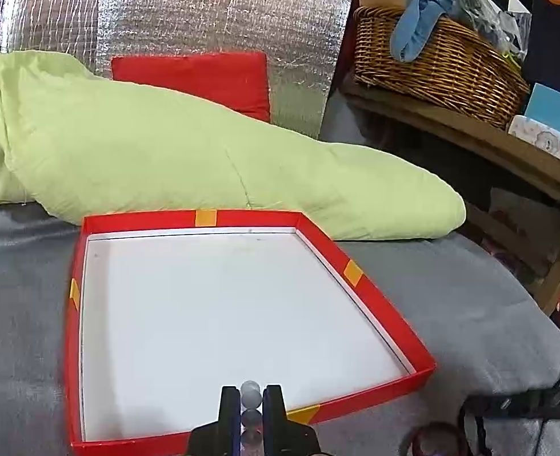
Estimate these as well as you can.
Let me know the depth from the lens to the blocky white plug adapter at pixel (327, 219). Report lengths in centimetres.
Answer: The camera can't see the blocky white plug adapter from here.
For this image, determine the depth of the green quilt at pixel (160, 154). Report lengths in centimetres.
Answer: Its depth is about 36.7 centimetres.
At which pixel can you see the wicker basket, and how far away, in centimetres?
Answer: (435, 62), 69.2 centimetres
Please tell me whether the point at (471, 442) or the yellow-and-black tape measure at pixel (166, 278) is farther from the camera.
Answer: I can't tell, because I don't see any yellow-and-black tape measure.
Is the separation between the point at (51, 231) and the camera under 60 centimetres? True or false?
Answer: True.
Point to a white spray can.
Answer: I'd need a view that shows the white spray can, and this one doesn't.
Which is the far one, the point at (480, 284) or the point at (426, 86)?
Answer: The point at (426, 86) sits farther back.
